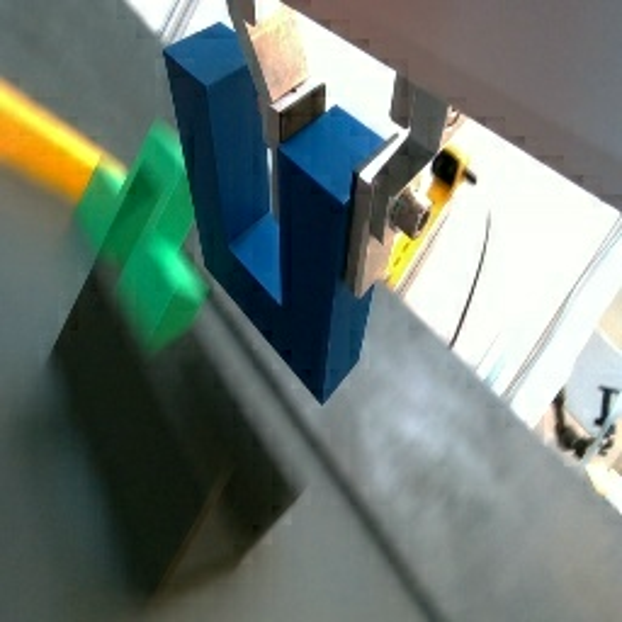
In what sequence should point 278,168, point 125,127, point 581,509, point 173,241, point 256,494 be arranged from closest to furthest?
1. point 278,168
2. point 256,494
3. point 173,241
4. point 581,509
5. point 125,127

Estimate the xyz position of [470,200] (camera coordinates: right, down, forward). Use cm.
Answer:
(24.5, -12.6, 55.8)

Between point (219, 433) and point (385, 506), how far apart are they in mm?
188

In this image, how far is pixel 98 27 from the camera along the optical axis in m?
0.458

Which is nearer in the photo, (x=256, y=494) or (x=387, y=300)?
(x=256, y=494)

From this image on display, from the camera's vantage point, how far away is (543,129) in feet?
0.207

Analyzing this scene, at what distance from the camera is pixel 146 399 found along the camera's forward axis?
0.164 m

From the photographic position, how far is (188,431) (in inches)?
5.94

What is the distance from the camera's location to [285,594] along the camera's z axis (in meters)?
0.206

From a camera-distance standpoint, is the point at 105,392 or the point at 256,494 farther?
the point at 256,494

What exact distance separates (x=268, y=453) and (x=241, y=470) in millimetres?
17

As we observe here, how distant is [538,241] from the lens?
50.9 centimetres

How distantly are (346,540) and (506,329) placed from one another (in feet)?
1.088

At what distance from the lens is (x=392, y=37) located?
74 millimetres

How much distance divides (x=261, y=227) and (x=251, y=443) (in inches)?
3.74

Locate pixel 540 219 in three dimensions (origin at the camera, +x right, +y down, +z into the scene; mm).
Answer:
(322, -96, 513)

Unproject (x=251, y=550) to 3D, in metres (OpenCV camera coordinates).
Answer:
(-0.029, 0.099, 0.212)

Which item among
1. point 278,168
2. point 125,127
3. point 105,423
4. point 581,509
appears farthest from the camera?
point 125,127

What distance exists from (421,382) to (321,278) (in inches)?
12.37

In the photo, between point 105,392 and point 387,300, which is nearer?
point 105,392

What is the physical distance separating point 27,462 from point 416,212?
165mm

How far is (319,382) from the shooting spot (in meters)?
0.177

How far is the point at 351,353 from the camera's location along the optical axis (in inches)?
7.05
